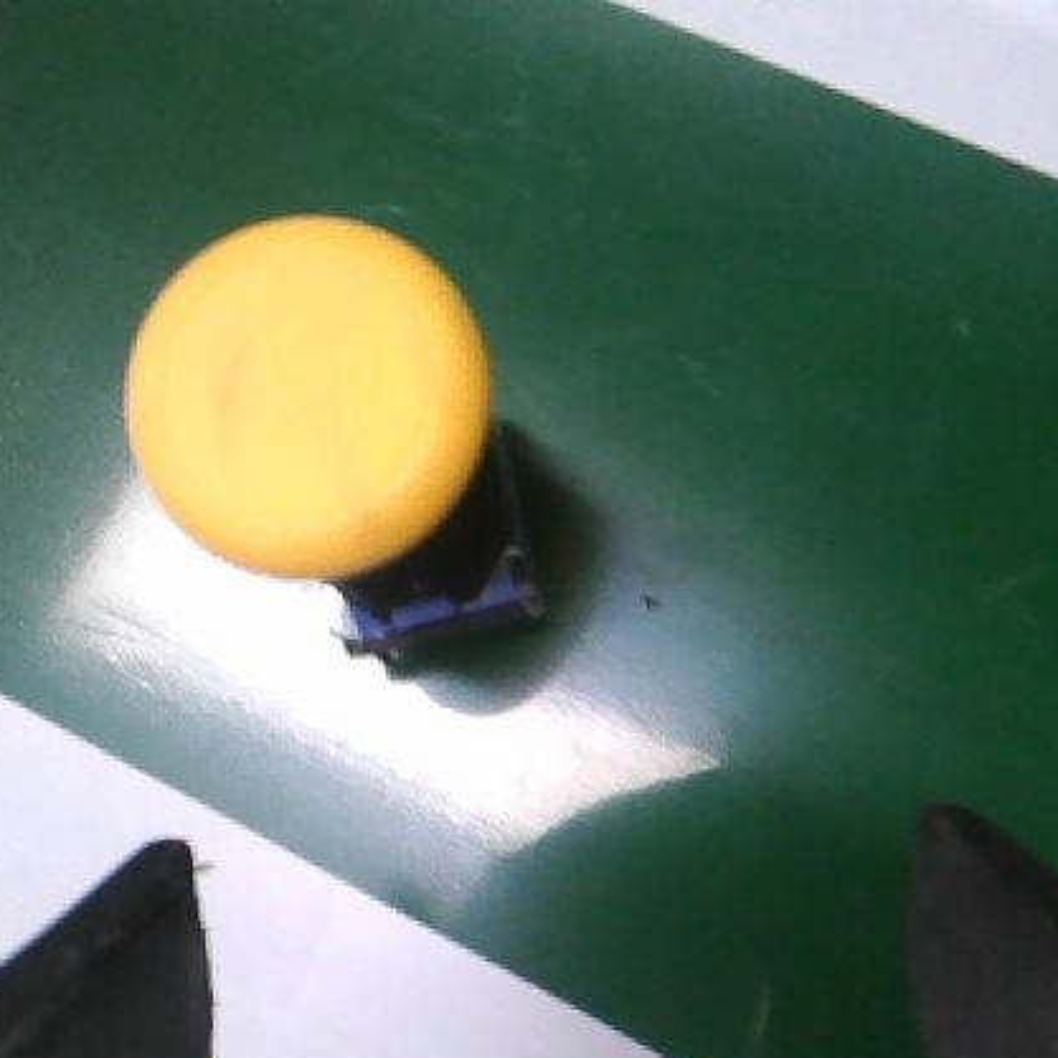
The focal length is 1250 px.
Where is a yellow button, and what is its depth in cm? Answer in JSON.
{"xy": [310, 391], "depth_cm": 13.0}
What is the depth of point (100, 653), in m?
0.200
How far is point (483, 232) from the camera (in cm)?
20.6
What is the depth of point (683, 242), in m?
0.203
